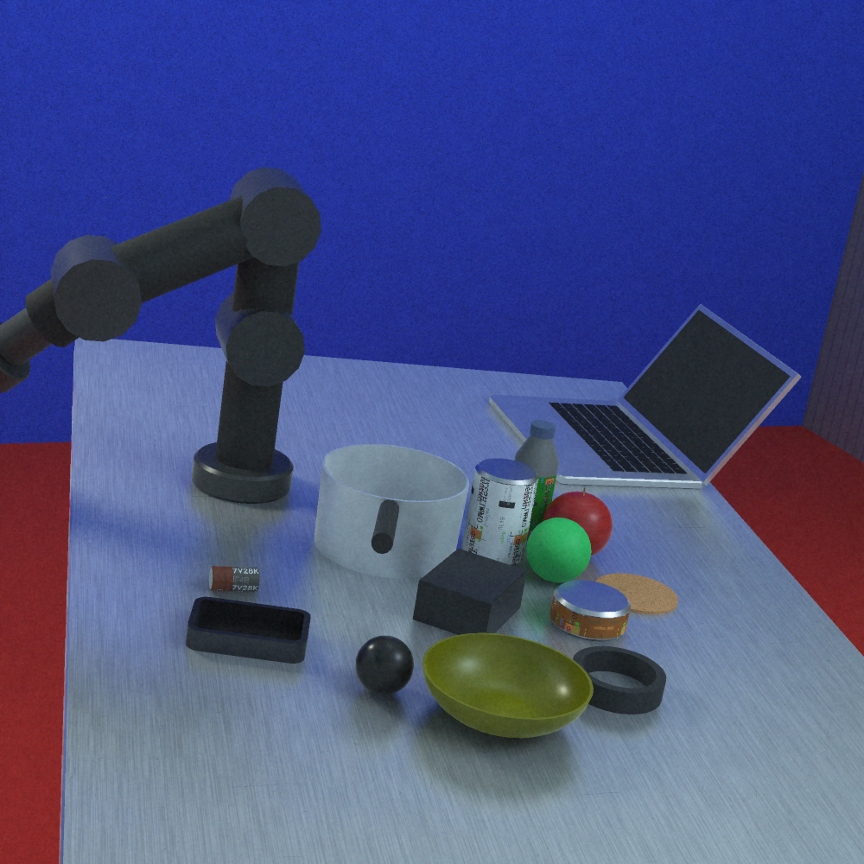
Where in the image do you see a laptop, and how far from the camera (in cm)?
(663,412), 240.8 cm

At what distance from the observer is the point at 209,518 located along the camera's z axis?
1909 mm

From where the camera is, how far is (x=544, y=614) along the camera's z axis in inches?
71.03

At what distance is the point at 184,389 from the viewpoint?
2311mm

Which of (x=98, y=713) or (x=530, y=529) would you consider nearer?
(x=98, y=713)

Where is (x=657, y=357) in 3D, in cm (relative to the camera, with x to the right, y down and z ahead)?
(34.5, -11.4, 250.5)

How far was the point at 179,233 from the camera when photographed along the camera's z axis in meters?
1.82

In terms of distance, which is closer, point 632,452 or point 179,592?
point 179,592

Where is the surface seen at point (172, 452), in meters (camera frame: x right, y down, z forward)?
(-0.330, 0.026, 2.083)

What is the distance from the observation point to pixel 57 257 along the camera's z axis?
5.979 feet

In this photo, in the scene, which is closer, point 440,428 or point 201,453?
point 201,453

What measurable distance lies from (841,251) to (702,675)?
351.2cm

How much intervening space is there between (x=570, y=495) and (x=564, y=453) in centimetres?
32.4

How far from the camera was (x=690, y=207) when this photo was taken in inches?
185.15

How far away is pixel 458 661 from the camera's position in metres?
1.62

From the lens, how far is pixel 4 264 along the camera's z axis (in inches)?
153.87

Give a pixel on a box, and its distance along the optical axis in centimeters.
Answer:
[469,594], 171.4 centimeters

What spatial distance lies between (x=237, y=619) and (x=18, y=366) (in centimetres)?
41.7

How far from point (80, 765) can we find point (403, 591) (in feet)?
1.65
